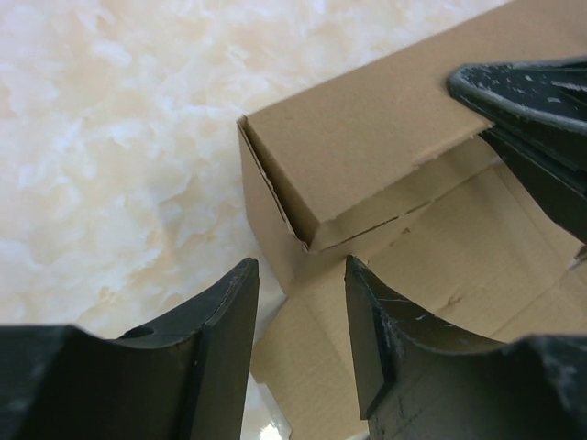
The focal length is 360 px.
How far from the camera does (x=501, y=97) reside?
0.413ft

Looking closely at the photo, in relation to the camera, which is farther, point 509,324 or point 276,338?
point 509,324

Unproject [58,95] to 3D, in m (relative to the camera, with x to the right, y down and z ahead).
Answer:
(-0.147, -0.076, 0.216)

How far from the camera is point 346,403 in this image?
7.88 inches

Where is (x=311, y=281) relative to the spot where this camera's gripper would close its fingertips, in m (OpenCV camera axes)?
(0.006, 0.013, 0.039)

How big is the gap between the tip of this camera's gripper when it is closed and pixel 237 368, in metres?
0.055

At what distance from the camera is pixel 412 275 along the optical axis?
0.735 feet

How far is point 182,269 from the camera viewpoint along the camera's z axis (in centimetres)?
20.4

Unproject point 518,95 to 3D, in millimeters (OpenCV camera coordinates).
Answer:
(79, -45, 126)

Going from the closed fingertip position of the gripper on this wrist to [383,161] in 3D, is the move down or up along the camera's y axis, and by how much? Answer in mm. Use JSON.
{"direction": "up", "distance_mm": 39}

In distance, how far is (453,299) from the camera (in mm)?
225

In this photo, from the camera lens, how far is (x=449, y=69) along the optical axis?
0.458 feet

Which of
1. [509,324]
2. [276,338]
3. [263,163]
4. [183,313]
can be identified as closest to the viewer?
[183,313]

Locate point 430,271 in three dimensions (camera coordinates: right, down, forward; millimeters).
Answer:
(84, 33, 227)

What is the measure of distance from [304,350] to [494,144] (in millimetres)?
143

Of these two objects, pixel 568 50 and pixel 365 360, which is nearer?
pixel 365 360

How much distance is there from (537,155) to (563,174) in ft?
0.036

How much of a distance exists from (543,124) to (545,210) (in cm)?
4.0

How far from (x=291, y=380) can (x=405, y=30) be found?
26.8 centimetres

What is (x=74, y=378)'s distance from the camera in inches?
1.44

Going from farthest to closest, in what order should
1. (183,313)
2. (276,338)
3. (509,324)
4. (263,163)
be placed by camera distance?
(509,324) > (276,338) > (263,163) > (183,313)

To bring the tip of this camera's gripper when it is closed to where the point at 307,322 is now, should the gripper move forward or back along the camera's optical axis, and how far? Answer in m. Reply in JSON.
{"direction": "forward", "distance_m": 0.059}

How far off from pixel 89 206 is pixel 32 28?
4.92 inches

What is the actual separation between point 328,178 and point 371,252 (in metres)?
0.104

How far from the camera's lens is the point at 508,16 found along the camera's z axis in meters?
0.152

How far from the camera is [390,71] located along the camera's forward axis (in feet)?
0.454

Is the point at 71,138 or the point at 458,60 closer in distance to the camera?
the point at 458,60
